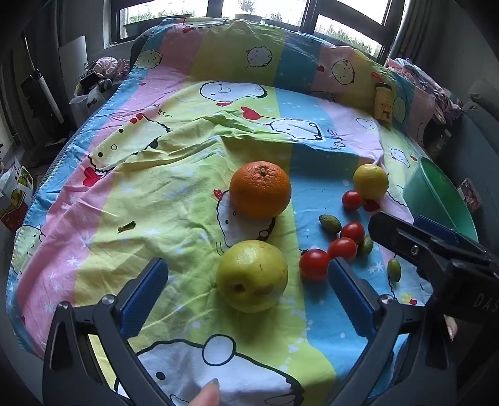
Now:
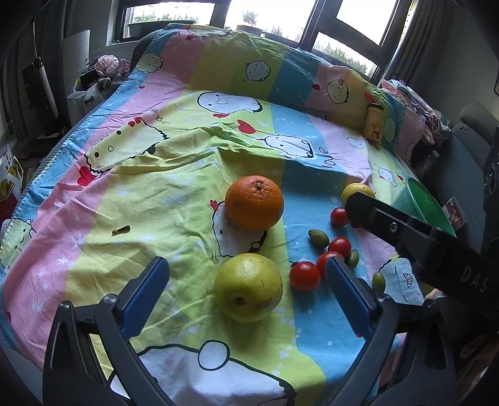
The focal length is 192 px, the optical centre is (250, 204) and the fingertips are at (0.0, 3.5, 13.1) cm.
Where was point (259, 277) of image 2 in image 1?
[256, 262]
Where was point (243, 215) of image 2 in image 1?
[248, 203]
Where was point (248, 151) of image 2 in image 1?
[253, 137]
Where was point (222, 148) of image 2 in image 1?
[225, 136]
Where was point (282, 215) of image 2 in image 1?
[290, 201]
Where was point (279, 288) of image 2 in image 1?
[282, 273]
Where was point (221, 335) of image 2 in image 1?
[227, 329]
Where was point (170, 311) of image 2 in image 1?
[174, 306]
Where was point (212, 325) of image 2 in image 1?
[217, 318]
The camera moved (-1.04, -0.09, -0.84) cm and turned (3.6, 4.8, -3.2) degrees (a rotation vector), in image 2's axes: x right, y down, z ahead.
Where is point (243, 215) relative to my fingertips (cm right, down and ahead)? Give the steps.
In image 1: (248, 203)
Lens distortion: small
Corrected for the turn = (248, 203) rotated by (-3.6, -4.8, 3.2) degrees = (232, 215)
Parallax in x = 232 - 243 = -11 px
Pixels from centre = 232 - 250 = -18 px
Depth = (focal length × move right - pixels from centre × move ahead) / parallax = (192 × (-1.04) - (-18) × (-0.84)) / (-11) = (-199.68 - 15.12) / (-11) = -214.8 / (-11) = 19.5 cm
Right of the camera = (x - centre x) × depth / focal length = (243 - 250) × 19.5 / 192 = -0.7 cm
Down from the camera = (y - centre y) × depth / focal length = (215 - 204) × 19.5 / 192 = 1.1 cm
From the fingertips = (right, down, depth) - fingertips = (-0.7, 1.1, 19.5) - (0.0, 3.5, 13.1) = (-0.7, -2.4, 6.4) cm
Between the fingers? no
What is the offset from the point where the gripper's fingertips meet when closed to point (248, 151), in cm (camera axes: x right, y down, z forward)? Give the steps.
In image 1: (253, 137)
Lens distortion: small
Corrected for the turn = (253, 137) rotated by (-3.6, -4.8, 3.2) degrees = (240, 150)
Parallax in x = 240 - 248 = -8 px, too small to triangulate
Depth by eye ≈ 26.4 cm
Right of the camera = (x - centre x) × depth / focal length = (248 - 250) × 26.4 / 192 = -0.3 cm
Down from the camera = (y - centre y) × depth / focal length = (151 - 204) × 26.4 / 192 = -7.3 cm
From the fingertips = (right, down, depth) - fingertips = (-0.3, -7.3, 26.4) - (0.0, 3.5, 13.1) = (-0.3, -10.8, 13.3) cm
Between the fingers? no
